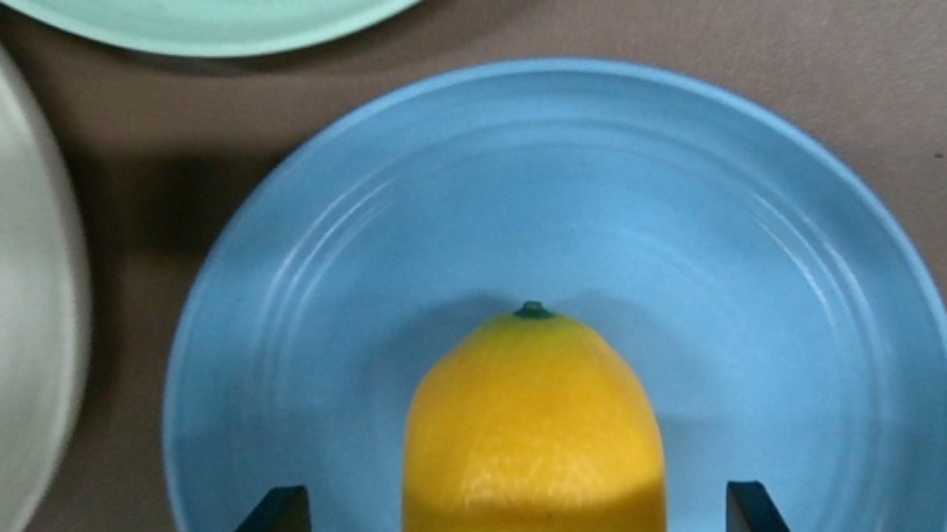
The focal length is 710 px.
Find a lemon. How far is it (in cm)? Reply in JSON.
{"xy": [534, 489], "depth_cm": 13.9}
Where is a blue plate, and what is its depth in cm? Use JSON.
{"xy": [834, 328], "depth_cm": 17.9}
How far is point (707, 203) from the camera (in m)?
0.175
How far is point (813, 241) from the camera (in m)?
0.177
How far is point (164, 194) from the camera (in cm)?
19.1
